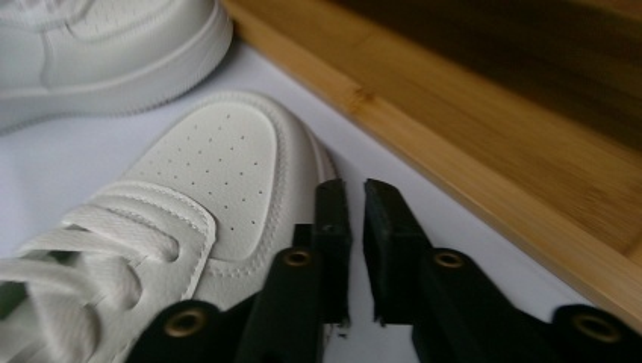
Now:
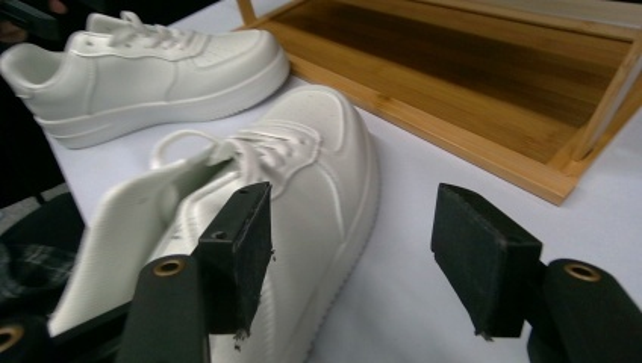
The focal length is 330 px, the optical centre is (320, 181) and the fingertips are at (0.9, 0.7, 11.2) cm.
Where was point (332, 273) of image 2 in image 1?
out of view
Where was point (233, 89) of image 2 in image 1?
[145, 73]
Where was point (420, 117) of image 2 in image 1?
[417, 137]
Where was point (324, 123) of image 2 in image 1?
[237, 185]
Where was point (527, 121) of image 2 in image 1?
[594, 157]
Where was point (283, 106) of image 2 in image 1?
[178, 137]
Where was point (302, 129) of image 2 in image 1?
[183, 211]
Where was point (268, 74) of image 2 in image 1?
[196, 49]
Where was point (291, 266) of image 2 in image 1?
out of view
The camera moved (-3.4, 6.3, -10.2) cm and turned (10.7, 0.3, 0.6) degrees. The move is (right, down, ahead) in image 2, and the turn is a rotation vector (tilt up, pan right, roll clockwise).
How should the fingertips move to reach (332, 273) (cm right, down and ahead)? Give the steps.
Same point in image 1: out of view, so can't triangulate
Depth by eye ≈ 18.6 cm
Right of the camera = (x - centre x) × depth / focal length = (332 - 320) × 18.6 / 330 = 0.7 cm
Down from the camera = (y - centre y) × depth / focal length = (273 - 181) × 18.6 / 330 = 5.2 cm
Offset = (right, down, depth) - fingertips = (0.7, 5.2, 18.6) - (0.9, 0.7, 11.2) = (-0.2, 4.5, 7.4) cm
Is that point where the fingertips would close? no
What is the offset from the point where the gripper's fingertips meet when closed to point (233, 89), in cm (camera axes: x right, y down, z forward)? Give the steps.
Same point in image 1: (145, 73)
Lens distortion: small
Corrected for the turn = (145, 73) rotated by (-10.7, -0.3, -0.6) degrees = (149, 140)
Shift in x = 149 - 233 = -84 px
Pixels from centre = 149 - 320 = -171 px
Depth = (focal length × move right - pixels from centre × move ahead) / shift = (330 × (-3.4) - (-171) × (-10.2)) / (-84) = (-1122 - 1744.2) / (-84) = -2866.2 / (-84) = 34.1 cm
Right of the camera = (x - centre x) × depth / focal length = (233 - 320) × 34.1 / 330 = -9.0 cm
Down from the camera = (y - centre y) × depth / focal length = (89 - 181) × 34.1 / 330 = -9.5 cm
Offset = (right, down, depth) - fingertips = (-9.0, -9.5, 34.1) - (0.9, 0.7, 11.2) = (-9.9, -10.2, 22.9) cm
Is that point where the fingertips would close? no
